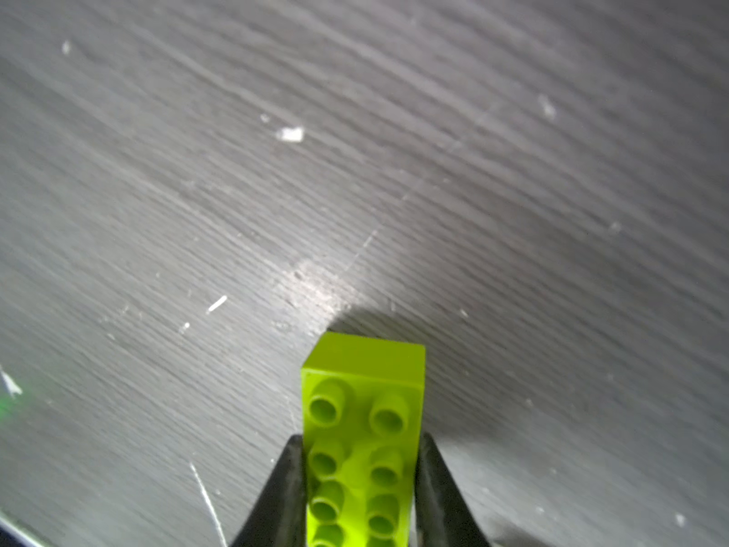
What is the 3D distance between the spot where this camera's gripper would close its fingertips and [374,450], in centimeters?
2.1

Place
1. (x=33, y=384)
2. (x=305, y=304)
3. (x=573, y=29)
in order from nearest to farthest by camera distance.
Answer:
(x=573, y=29)
(x=305, y=304)
(x=33, y=384)

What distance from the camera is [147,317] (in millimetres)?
111

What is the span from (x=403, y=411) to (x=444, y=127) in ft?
0.205

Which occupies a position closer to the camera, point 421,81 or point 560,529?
point 421,81

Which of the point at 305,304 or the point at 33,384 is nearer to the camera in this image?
the point at 305,304

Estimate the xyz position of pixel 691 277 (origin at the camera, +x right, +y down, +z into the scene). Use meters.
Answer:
(0.074, 0.001, 0.067)

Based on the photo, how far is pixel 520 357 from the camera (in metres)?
0.082

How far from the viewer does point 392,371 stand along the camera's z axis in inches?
2.97

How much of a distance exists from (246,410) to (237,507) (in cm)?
5.0

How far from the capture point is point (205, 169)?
0.089m

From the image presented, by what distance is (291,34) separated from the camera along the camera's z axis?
0.074 metres

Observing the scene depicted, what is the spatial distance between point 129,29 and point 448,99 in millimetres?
85

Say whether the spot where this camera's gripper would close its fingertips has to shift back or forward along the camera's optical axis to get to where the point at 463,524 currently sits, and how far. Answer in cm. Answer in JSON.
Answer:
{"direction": "back", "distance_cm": 3.7}

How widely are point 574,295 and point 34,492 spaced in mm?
265

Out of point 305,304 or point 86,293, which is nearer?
point 305,304

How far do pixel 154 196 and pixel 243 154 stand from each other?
34 millimetres

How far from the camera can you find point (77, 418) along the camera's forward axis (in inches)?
5.45

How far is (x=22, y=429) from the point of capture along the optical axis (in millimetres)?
152

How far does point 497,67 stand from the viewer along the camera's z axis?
0.214 feet

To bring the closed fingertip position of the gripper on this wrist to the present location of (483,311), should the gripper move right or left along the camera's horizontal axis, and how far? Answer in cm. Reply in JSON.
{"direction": "right", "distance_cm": 2.3}

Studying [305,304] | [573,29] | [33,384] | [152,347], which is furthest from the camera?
[33,384]

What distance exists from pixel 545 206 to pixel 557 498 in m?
0.083

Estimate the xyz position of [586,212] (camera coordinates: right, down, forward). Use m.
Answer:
(0.051, -0.013, 0.069)

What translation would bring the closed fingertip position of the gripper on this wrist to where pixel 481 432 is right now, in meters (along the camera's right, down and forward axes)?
(0.027, -0.007, -0.003)

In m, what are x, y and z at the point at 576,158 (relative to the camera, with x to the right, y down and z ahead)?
(0.047, -0.024, 0.066)

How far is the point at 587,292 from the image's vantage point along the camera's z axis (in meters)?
0.073
